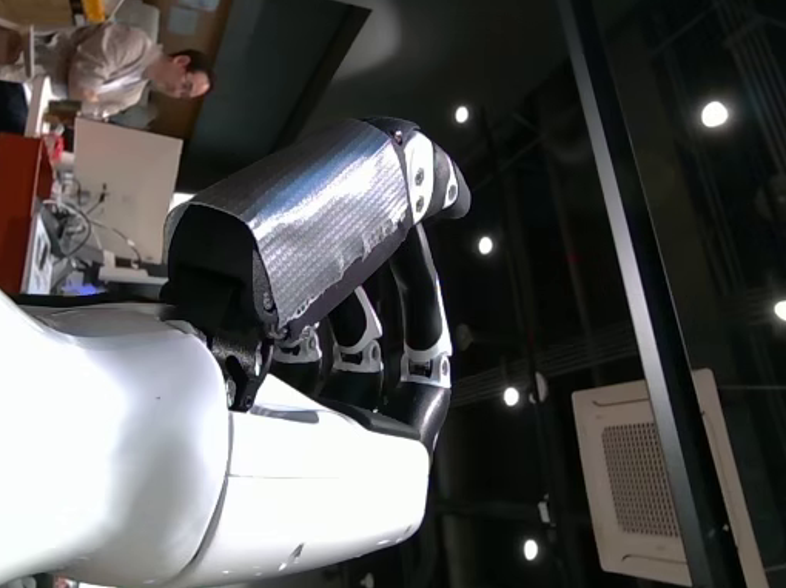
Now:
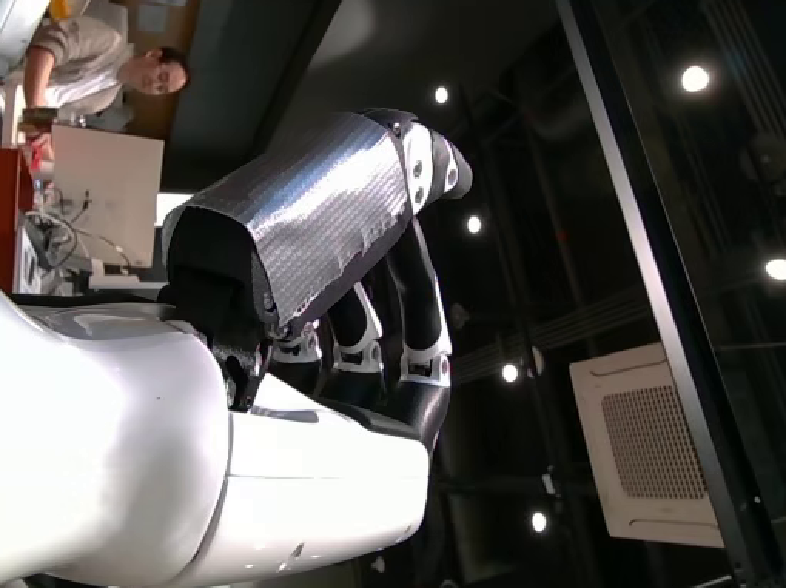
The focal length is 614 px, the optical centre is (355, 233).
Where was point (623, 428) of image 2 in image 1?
[622, 461]
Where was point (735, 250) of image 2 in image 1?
[747, 288]
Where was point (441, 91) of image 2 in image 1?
[462, 111]
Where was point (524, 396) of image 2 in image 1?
[525, 422]
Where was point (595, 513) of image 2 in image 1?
[589, 546]
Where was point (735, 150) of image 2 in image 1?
[753, 188]
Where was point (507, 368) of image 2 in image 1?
[509, 392]
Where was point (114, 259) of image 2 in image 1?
[126, 252]
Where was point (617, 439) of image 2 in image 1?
[615, 471]
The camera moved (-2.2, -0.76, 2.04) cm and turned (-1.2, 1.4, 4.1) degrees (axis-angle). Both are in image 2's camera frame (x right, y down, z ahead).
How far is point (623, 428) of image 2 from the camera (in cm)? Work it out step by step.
Match in image 1: (622, 461)
Lens distortion: small
With the camera's turn undone = (622, 461) rotated by (1.2, -1.4, -4.1) degrees = (617, 425)
Disparity in x = 617 - 623 = -6 px, too small to triangulate
Estimated depth ≈ 298.1 cm
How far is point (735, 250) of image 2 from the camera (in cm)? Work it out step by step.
Match in image 1: (747, 288)
Lens distortion: small
With the camera's turn undone = (747, 288) rotated by (1.2, -1.4, -4.1) degrees = (728, 247)
Disparity in x = 728 - 735 = -7 px, too small to triangulate
Estimated depth ≈ 291.3 cm
